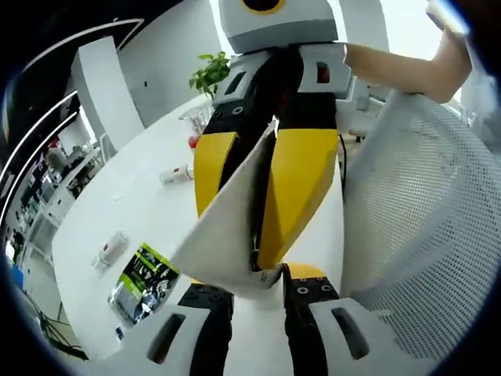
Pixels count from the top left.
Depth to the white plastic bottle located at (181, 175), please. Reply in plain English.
It's roughly 35.8 centimetres from the lens.

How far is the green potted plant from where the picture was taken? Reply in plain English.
Around 82.6 centimetres.

